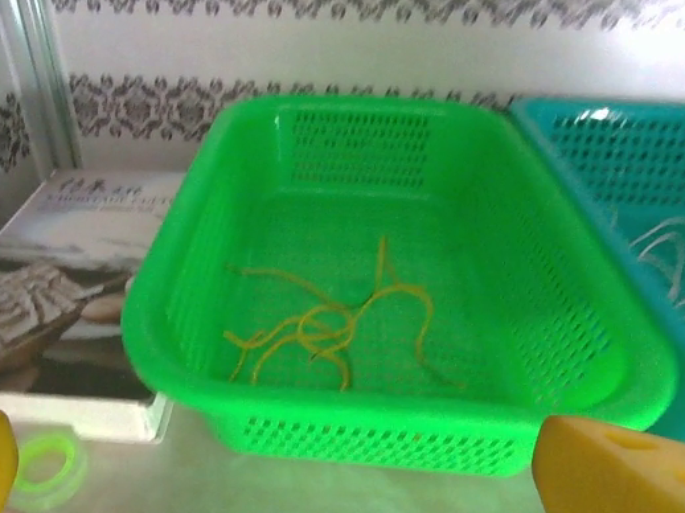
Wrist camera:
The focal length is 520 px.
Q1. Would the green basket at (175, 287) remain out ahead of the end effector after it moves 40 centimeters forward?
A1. no

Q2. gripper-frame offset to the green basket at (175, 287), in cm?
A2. Move 5.8 centimeters to the left, 8.2 centimeters down and 19.5 centimeters forward.

